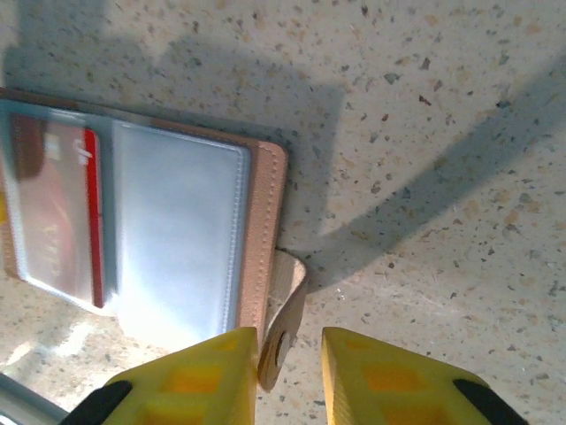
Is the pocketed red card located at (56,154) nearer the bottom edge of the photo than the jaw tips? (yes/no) No.
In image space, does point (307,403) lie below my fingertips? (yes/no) Yes.
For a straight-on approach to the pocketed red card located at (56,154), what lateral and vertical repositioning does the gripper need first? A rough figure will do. Move the gripper 10 cm left and 3 cm up.
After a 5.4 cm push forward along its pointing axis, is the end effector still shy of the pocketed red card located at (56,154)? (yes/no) Yes.
